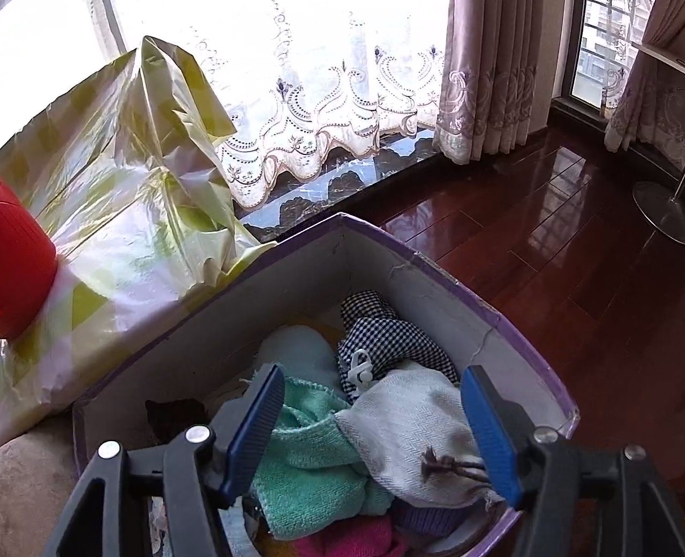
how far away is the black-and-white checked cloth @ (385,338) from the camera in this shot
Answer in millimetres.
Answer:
247 millimetres
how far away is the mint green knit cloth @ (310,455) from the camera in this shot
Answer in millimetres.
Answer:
169 millimetres
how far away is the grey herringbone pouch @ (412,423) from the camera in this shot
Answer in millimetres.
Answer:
177 millimetres
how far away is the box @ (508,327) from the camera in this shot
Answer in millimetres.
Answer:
190 millimetres
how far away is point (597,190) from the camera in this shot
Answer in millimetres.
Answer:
1073 millimetres
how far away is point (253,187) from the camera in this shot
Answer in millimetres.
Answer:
970 millimetres
